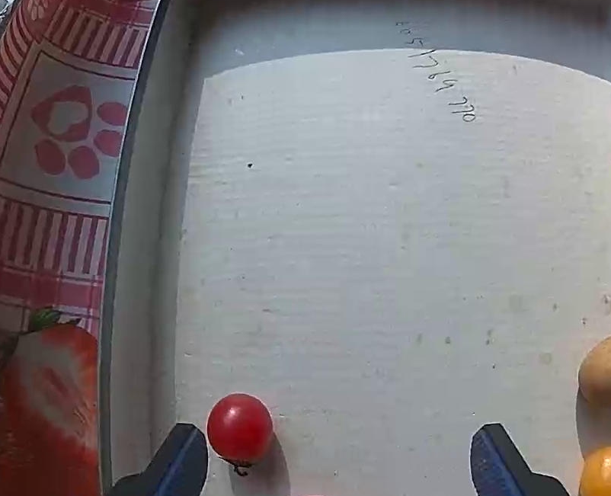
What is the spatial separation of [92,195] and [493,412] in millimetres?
170

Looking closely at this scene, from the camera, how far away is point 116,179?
14.6cm

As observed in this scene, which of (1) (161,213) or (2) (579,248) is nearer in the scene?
(2) (579,248)

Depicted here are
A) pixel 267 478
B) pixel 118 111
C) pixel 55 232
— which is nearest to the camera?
pixel 267 478

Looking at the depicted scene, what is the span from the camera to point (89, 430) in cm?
15.5

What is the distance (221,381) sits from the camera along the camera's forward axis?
15.4 cm

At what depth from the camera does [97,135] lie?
0.18 m

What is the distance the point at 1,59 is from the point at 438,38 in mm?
173

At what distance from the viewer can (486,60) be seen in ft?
0.57

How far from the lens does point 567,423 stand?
0.14m

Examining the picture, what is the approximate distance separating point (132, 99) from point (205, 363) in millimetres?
97

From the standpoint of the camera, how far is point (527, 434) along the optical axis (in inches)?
5.40

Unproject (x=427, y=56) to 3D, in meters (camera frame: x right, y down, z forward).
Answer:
(0.048, -0.079, 0.178)

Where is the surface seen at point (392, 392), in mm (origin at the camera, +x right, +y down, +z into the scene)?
(28, 47, 147)

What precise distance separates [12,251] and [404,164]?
0.485ft

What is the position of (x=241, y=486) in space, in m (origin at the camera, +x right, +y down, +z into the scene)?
(-0.023, 0.080, 0.144)

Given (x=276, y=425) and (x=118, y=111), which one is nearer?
(x=276, y=425)

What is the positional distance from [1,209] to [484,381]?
183mm

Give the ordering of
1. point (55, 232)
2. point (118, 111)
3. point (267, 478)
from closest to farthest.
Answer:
point (267, 478) → point (55, 232) → point (118, 111)

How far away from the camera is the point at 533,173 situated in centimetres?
16.1

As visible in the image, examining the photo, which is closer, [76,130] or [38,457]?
[38,457]

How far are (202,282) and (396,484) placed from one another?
96 millimetres

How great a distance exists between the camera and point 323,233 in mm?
163
